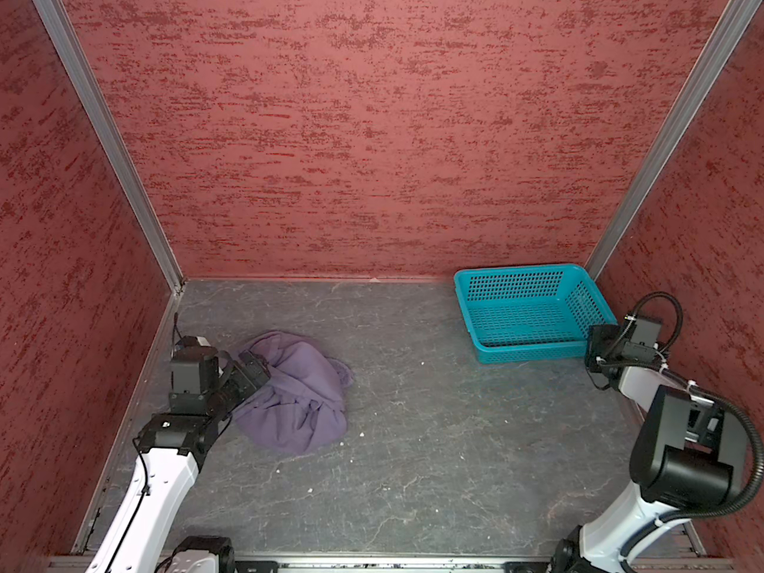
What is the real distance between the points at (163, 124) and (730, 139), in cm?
112.1
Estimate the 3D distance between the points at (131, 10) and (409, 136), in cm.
55.9
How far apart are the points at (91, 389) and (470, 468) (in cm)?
80.8
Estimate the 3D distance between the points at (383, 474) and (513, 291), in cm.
61.4
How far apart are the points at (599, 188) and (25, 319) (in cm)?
122.7
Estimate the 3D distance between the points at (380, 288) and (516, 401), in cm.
47.6
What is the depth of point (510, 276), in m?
1.130
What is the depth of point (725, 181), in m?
0.802
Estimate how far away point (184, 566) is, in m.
0.603
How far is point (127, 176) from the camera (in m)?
0.982
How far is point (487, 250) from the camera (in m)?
1.182
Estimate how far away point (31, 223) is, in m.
0.725
